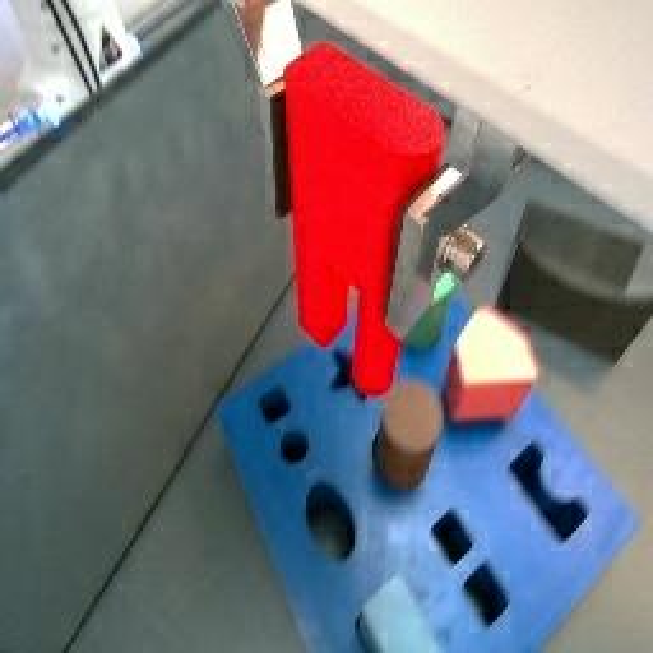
the brown cylinder measured width: 3.5 cm
closest to lens, the red block at (358, 144) or the brown cylinder: The red block
the blue board camera range: 27.9 cm
